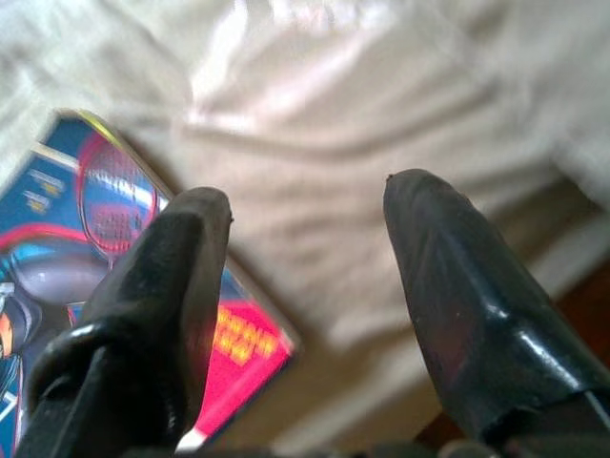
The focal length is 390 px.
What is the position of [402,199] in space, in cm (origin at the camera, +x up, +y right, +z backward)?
(0.6, 2.3, -8.7)

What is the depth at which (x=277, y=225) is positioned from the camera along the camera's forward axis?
0.166m

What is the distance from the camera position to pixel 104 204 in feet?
0.577

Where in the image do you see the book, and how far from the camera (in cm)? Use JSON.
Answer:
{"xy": [76, 218], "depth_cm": 17.8}

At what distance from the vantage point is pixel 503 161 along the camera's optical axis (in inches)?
5.79

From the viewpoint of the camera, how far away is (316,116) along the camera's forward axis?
6.53 inches

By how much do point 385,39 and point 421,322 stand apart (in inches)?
4.99

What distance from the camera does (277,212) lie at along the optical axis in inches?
6.55

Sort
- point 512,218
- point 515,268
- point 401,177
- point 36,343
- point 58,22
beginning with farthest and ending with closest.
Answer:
1. point 58,22
2. point 36,343
3. point 512,218
4. point 401,177
5. point 515,268

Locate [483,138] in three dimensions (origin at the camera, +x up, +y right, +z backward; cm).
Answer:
(3.4, 7.2, -14.9)

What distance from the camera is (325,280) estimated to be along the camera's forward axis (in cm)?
16.1

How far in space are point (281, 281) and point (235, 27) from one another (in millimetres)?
121

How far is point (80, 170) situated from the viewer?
18.0 centimetres

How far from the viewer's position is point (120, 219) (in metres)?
0.173

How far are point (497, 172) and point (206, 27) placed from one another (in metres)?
0.148

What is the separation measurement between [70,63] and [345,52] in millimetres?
144

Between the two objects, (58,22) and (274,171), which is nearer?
(274,171)

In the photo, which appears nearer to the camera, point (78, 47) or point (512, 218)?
point (512, 218)
